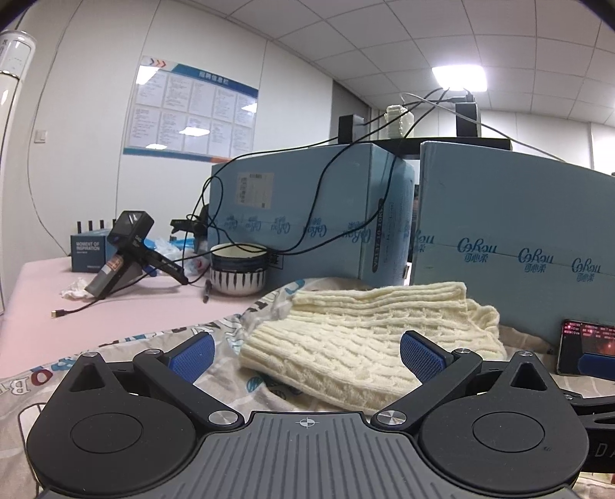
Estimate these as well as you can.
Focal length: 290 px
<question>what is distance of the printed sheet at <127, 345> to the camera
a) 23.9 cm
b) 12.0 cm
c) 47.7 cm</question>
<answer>a</answer>
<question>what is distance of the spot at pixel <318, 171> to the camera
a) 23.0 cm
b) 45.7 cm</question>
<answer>b</answer>
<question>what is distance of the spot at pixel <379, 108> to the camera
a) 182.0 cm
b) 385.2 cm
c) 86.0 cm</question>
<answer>b</answer>
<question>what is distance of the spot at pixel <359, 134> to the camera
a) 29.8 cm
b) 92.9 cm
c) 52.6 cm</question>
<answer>c</answer>
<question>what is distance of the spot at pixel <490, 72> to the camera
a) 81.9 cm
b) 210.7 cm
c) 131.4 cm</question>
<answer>b</answer>
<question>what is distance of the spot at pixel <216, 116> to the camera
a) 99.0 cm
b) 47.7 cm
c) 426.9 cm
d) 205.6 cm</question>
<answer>d</answer>
